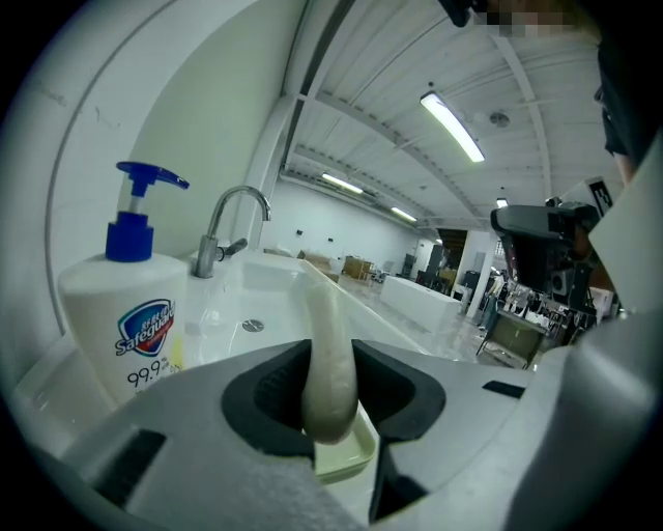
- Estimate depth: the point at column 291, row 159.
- roughly 388 cm
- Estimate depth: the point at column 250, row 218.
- roughly 162 cm
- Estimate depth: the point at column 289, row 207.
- roughly 493 cm
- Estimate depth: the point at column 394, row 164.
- roughly 299 cm
